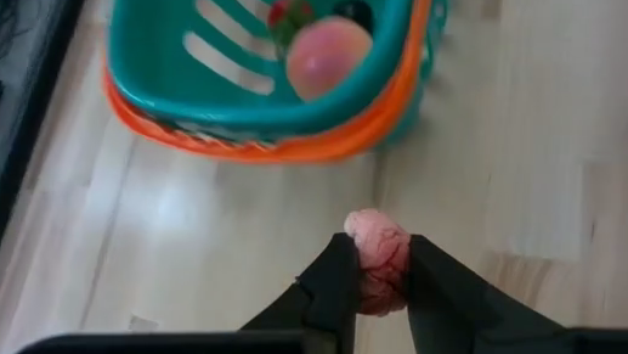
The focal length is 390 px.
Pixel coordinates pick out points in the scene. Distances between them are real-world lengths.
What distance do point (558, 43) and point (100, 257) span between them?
0.338 meters

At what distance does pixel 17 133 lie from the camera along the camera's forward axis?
0.372 m

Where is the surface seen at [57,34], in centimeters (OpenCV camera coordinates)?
(-25.3, -14.0, 40.7)

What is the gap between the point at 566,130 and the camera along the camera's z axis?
0.187m

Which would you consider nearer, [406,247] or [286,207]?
[406,247]

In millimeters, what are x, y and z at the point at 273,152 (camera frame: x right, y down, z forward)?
(-16, -10, 166)

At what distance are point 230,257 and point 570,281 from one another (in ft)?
0.628

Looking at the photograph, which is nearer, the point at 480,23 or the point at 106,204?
the point at 480,23

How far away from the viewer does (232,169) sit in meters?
0.276

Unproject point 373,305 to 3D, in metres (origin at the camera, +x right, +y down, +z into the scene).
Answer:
(0.014, 0.031, 0.093)

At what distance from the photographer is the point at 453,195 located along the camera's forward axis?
20.4 cm

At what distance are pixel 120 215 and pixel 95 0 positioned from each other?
24.3 centimetres

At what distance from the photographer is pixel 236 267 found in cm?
25.3

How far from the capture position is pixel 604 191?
0.565 feet

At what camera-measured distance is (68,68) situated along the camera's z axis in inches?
15.93

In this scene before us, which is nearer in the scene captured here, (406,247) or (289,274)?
(406,247)

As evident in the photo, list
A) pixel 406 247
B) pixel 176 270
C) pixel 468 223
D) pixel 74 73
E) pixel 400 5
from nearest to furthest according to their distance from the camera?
pixel 406 247
pixel 400 5
pixel 468 223
pixel 176 270
pixel 74 73

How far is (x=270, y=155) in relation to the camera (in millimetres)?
168

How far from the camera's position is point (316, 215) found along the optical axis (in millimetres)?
237

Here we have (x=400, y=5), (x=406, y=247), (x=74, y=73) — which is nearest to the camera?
(x=406, y=247)

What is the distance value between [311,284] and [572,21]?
0.213m

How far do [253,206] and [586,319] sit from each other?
0.628 feet

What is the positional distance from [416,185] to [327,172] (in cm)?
5.6
